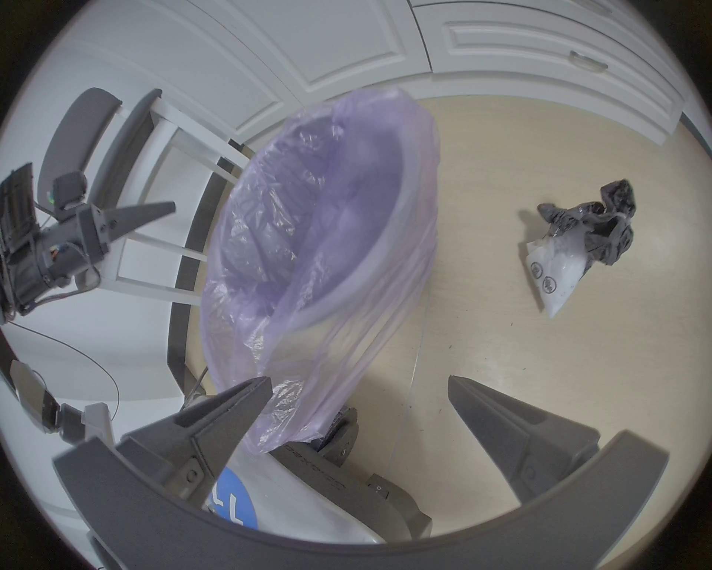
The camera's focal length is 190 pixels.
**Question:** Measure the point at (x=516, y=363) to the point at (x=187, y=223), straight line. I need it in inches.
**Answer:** 47.8 inches

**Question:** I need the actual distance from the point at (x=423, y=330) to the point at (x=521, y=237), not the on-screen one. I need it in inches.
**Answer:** 9.4 inches

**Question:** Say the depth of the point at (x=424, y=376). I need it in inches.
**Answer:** 11.6 inches

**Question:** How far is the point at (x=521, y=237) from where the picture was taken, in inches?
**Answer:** 10.3 inches

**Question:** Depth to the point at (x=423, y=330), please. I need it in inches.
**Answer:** 12.4 inches

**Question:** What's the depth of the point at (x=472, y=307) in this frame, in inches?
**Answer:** 11.2 inches

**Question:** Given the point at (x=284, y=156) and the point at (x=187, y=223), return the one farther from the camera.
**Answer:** The point at (x=187, y=223)

